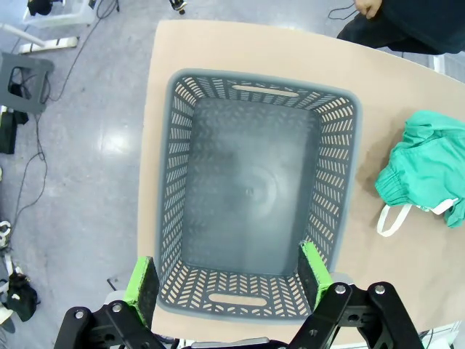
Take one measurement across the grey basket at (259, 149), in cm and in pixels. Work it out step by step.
Physical size ≈ 21.9 cm
Opposite edges: (159, 189), (347, 206)
Apparent size = sqrt((347 - 159)^2 + (206 - 189)^2) = 189 px
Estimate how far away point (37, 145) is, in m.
1.30
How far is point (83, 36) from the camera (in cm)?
120.4
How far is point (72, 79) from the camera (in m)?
1.24
